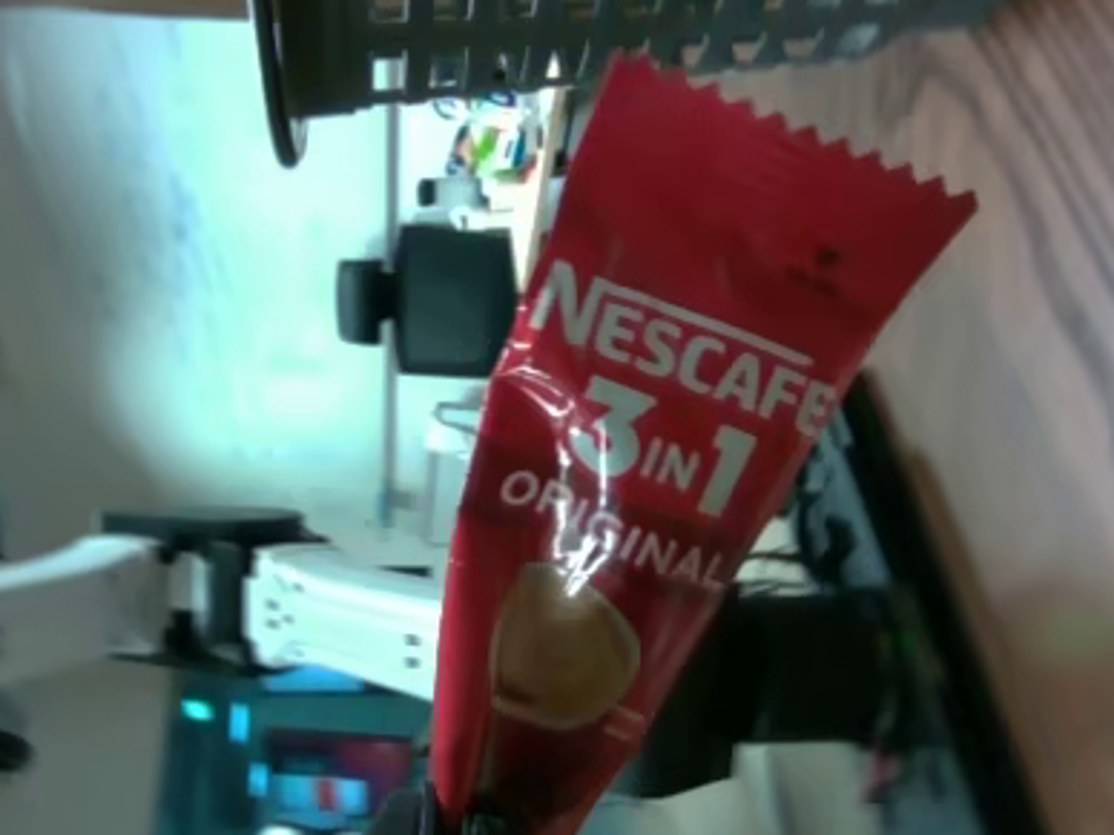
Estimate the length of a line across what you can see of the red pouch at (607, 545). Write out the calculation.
Real size ~ 6.4 cm
Opposite edges: (491, 801), (797, 129)
Apparent size = sqrt((797 - 491)**2 + (801 - 129)**2) = 738 px
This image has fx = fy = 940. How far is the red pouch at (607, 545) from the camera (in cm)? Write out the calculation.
Depth = focal length * real size / apparent size = 940 * 6.4 / 738 = 8.2 cm
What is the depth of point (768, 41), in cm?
35.6
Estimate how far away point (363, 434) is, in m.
3.588
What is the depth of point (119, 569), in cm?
49.5
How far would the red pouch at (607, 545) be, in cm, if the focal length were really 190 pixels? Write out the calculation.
Depth = focal length * real size / apparent size = 190 * 6.4 / 738 = 1.6 cm
